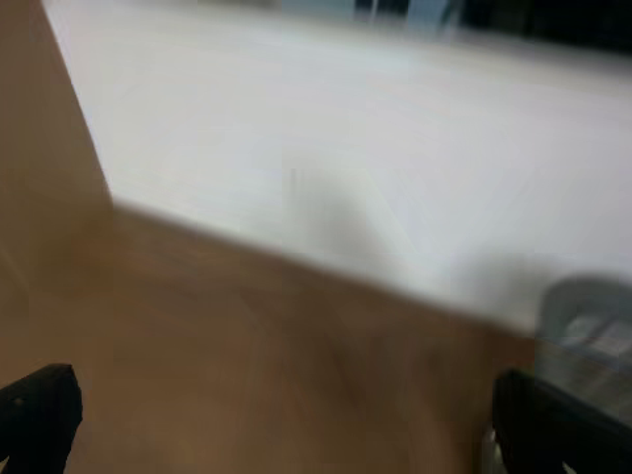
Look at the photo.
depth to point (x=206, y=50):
20.3 in
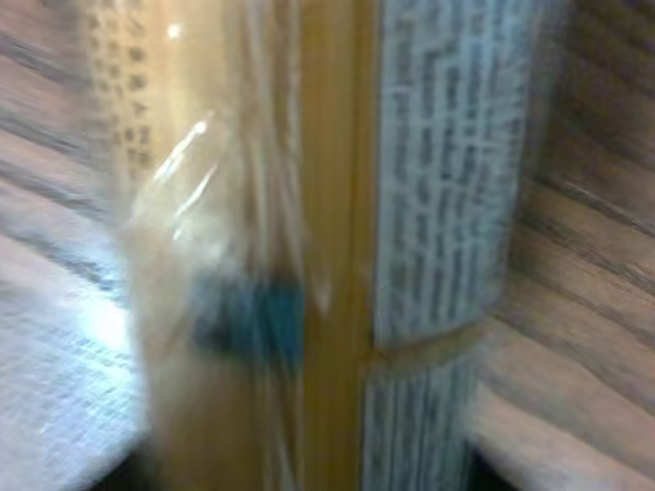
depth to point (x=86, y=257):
3.5 in
